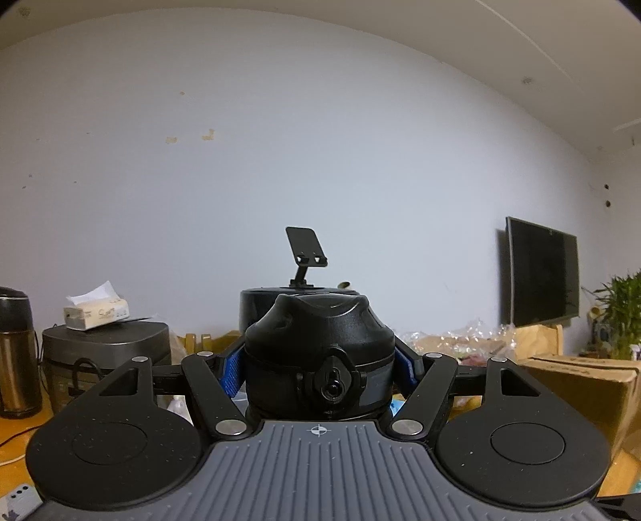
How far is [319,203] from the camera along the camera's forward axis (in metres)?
1.060

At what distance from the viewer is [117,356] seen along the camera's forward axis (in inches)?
15.23

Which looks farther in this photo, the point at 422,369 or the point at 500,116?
the point at 500,116

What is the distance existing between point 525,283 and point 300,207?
119.3cm

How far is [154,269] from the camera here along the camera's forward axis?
34.31 inches

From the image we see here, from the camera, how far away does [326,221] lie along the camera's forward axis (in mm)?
1063

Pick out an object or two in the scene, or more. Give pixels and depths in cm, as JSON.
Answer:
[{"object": "dark bottle", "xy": [319, 352], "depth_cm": 9.9}, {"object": "rice cooker", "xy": [104, 352], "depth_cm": 37.3}, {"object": "tissue box", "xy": [97, 310], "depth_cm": 44.2}]

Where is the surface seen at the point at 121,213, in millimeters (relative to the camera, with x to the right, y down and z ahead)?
(-669, -190, 843)

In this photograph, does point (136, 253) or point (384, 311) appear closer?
point (136, 253)

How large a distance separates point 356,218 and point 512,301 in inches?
35.08

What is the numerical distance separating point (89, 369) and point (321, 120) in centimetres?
111.4

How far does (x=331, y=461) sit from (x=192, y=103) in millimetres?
1205

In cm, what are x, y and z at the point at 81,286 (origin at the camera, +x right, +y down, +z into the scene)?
(-81.1, 5.7, 77.9)

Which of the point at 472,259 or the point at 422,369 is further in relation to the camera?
the point at 472,259

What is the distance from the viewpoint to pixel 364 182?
112.1 cm

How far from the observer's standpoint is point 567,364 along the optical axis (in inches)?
12.97

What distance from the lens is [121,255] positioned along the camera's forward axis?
0.837 m

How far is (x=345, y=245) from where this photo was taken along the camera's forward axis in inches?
42.50
